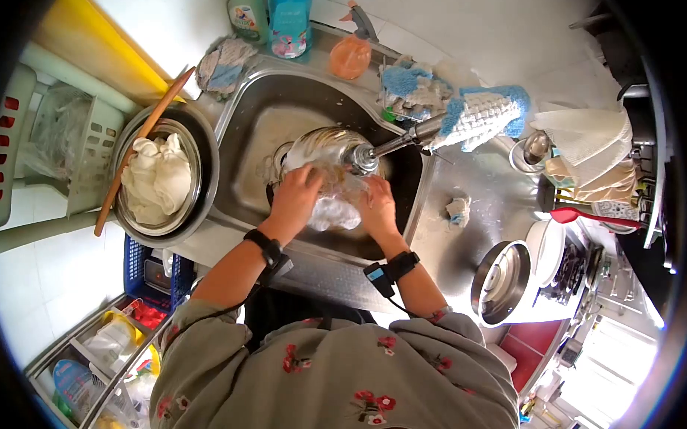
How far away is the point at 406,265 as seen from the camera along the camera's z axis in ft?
1.266

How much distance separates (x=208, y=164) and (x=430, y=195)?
0.492 metres

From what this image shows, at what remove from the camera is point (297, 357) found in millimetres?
240

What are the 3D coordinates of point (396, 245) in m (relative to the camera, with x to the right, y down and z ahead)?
(0.092, 0.053, 0.388)

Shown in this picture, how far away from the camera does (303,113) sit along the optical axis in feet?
2.049

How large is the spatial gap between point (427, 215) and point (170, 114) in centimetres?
62.1

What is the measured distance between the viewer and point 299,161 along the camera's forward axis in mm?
489

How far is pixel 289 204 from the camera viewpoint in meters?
0.376

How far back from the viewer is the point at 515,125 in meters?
0.229

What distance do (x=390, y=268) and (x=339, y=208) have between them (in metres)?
0.182

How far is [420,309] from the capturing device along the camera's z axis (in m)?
0.363

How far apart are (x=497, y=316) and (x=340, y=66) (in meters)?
0.785

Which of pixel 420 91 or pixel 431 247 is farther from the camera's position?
pixel 431 247

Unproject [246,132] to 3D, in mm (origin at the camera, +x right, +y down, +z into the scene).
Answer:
(-269, -233, 573)

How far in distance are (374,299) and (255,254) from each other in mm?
312

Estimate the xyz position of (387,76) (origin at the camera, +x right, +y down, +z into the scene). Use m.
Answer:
(0.067, -0.203, 0.289)

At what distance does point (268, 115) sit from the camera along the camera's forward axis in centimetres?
58.0

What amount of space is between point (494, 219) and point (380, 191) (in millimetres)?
436

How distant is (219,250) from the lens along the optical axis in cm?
44.7
